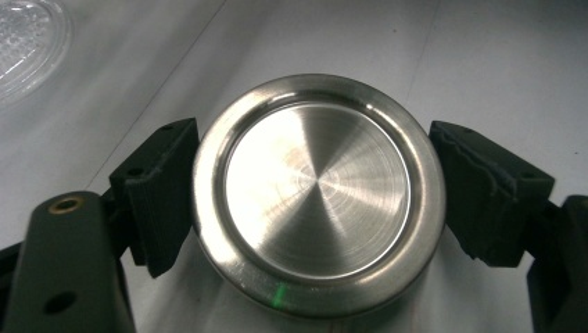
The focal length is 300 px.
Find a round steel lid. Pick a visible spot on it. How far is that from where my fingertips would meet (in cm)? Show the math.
Where the fingertips would meet: at (307, 153), depth ≈ 10.8 cm
Round steel lid: at (319, 190), depth ≈ 7.7 cm
Ahead = object depth − fingertip depth = 7.7 − 10.8 = -3.1 cm
Right of the fingertips ≈ 0.2 cm
Down from the fingertips ≈ 1.1 cm
Total distance = √(ahead² + right² + down²) = √((-3.1)² + 0.2² + 1.1²) = 3.3 cm
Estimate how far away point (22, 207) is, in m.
0.10
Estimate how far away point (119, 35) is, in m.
0.13
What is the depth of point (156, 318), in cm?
8.7
